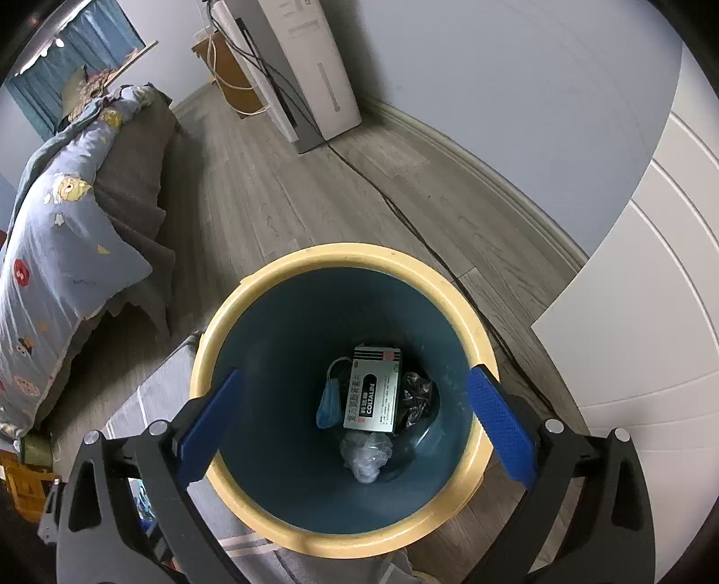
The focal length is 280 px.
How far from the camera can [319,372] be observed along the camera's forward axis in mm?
413

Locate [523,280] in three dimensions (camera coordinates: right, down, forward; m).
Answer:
(0.306, -0.025, 0.436)

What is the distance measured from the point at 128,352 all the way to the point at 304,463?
0.74 m

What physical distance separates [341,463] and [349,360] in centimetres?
16.7

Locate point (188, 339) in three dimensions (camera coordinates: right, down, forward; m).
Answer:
(-0.206, 0.056, 0.292)

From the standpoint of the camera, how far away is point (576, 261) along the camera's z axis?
36.2cm

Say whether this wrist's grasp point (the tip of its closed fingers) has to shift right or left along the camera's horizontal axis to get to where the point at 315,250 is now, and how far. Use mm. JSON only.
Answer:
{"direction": "left", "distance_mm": 37}

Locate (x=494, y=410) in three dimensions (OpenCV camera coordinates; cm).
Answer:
(4.8, 4.0, 8.0)

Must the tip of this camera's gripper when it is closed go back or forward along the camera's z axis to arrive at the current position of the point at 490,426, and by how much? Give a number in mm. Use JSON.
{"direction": "back", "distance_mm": 47}

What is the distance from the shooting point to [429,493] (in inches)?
6.26

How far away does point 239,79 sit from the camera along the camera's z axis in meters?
0.90

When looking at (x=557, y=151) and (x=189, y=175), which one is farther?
(x=189, y=175)

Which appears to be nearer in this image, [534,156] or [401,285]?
[401,285]

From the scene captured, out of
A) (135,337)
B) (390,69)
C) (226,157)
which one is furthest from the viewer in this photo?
(226,157)

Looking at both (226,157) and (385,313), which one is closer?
(385,313)

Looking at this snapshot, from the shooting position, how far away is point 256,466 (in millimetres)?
224

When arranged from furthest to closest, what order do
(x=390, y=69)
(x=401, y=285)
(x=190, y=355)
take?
(x=390, y=69), (x=190, y=355), (x=401, y=285)

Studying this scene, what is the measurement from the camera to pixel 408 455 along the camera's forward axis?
0.34m

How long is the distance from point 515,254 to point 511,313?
0.12 m

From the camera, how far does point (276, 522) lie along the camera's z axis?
0.505 feet

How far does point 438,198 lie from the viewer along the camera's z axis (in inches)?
22.11

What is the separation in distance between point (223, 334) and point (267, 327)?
0.05 m

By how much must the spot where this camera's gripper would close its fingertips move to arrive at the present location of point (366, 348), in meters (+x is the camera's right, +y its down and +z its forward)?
(0.015, 0.046, 0.288)

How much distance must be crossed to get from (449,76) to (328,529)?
668 millimetres

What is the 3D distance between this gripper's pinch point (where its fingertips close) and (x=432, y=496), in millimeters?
118

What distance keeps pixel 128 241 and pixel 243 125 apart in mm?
865

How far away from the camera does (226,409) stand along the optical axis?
8.8 cm
